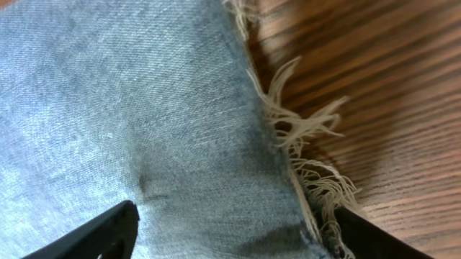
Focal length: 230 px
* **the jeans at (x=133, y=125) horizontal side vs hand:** left
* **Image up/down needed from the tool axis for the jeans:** up
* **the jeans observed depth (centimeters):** 8.4
